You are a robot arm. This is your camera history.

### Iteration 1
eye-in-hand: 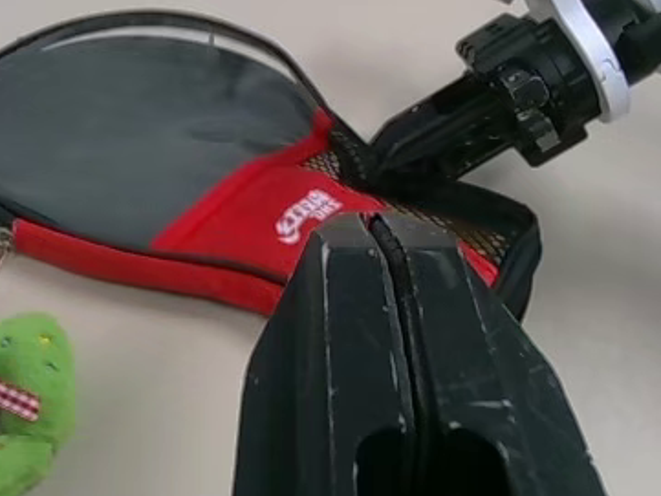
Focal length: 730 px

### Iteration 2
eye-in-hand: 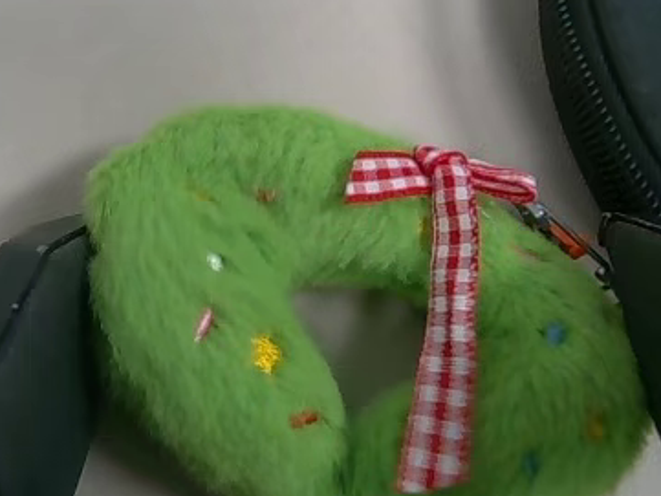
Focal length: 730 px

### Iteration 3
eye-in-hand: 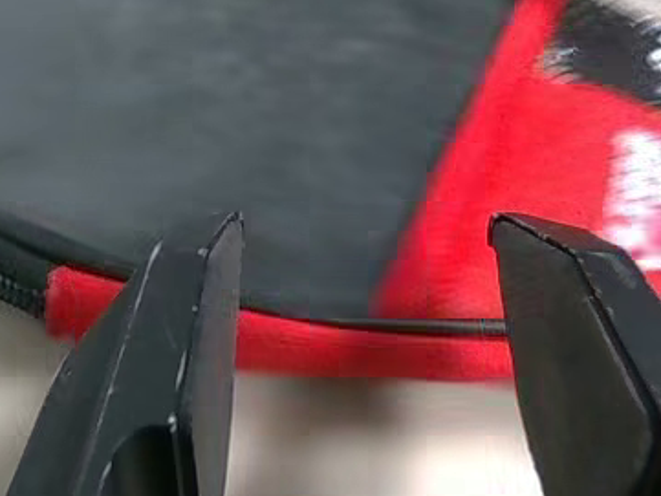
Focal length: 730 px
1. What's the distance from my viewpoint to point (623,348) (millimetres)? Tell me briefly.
The depth at point (623,348) is 71 millimetres.
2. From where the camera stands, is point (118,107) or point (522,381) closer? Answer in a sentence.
From the camera's viewpoint, the closer of point (118,107) and point (522,381) is point (522,381).
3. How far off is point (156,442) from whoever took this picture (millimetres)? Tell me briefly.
The camera's distance to point (156,442) comes out to 64 millimetres.
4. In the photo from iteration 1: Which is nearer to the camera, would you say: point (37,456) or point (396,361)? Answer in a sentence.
Of point (37,456) and point (396,361), nearest the camera position is point (396,361).
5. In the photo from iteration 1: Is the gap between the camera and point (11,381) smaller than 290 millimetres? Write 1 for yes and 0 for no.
1
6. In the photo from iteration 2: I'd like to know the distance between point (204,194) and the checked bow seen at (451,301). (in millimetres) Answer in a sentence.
Going straight from point (204,194) to the checked bow seen at (451,301) covers 34 millimetres.
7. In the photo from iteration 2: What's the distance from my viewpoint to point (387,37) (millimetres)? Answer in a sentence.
Seen from the camera, point (387,37) lies at a depth of 129 millimetres.
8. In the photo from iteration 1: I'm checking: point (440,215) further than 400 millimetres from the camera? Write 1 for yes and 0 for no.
0
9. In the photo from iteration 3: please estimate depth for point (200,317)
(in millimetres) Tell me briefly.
Point (200,317) has a depth from the camera of 73 millimetres.
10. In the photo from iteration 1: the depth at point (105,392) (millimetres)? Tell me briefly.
The z-distance from the camera to point (105,392) is 227 millimetres.
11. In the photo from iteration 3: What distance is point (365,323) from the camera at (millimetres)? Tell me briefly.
In camera coordinates, point (365,323) has a depth of 124 millimetres.
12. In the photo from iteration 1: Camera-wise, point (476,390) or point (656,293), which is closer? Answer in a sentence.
Checking point (476,390) against point (656,293), the one with less depth is point (476,390).
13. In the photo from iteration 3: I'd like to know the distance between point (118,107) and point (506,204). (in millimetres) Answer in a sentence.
The vector from point (118,107) to point (506,204) has a length of 85 millimetres.
